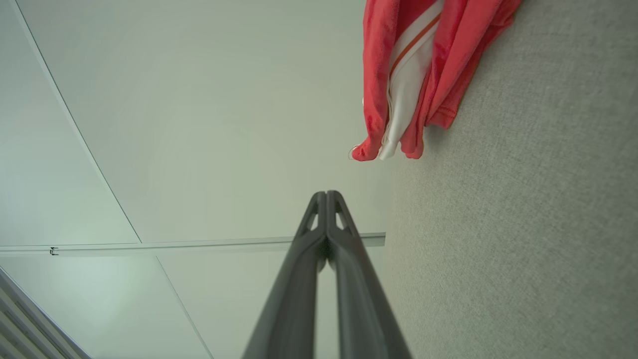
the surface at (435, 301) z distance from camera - 24 cm.
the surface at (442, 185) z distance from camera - 22 cm.
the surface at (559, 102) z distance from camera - 12 cm.
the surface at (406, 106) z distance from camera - 20 cm.
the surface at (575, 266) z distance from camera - 11 cm.
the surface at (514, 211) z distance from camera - 15 cm.
